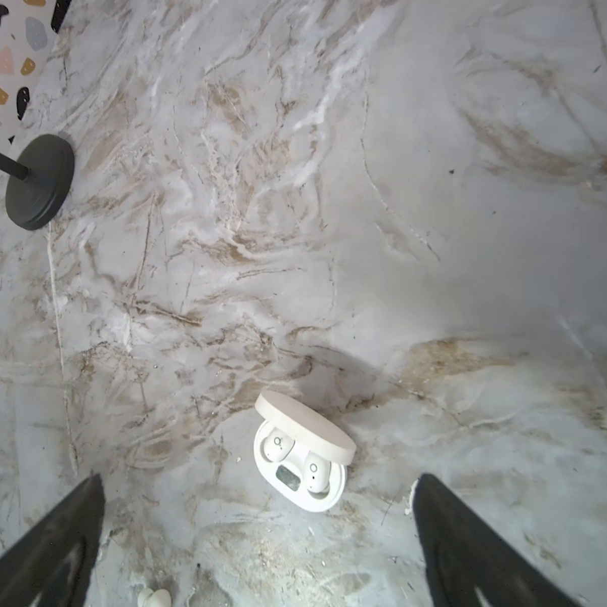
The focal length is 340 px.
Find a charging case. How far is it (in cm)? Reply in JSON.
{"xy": [318, 437], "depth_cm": 16.8}
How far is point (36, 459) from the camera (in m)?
0.34
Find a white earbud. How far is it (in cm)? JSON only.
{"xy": [278, 443], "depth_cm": 20.3}
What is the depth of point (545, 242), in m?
0.18
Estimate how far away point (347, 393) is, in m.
0.21
